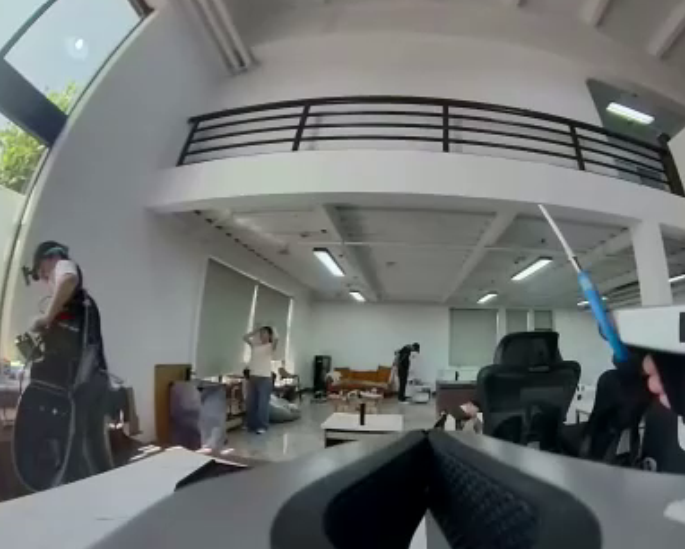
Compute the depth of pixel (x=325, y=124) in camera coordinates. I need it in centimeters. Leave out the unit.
280
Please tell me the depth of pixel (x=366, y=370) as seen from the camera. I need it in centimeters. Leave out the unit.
625
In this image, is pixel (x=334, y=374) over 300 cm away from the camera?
yes
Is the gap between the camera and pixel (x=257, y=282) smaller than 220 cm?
no
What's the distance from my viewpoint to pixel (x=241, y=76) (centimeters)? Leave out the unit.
353
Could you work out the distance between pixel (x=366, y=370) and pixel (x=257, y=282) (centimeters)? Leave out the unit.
316
